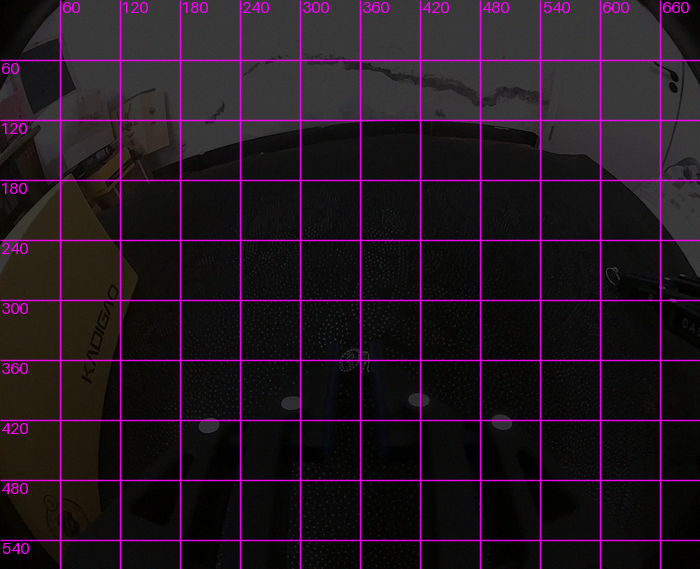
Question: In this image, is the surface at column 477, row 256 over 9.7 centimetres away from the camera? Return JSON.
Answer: {"value": true}

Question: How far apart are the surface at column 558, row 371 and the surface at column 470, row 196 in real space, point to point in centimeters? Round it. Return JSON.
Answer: {"value_cm": 16}

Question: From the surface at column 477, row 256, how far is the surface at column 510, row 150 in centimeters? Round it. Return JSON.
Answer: {"value_cm": 24}

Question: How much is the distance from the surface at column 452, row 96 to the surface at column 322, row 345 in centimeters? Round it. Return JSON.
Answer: {"value_cm": 160}

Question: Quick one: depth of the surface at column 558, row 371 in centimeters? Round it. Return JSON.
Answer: {"value_cm": 11}

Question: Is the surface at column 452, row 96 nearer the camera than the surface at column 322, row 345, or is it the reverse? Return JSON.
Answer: {"value": "surface at column 322, row 345"}

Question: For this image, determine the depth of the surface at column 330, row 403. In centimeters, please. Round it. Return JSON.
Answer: {"value_cm": 8}

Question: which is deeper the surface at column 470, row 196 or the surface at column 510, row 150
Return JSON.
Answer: {"value": "surface at column 510, row 150"}

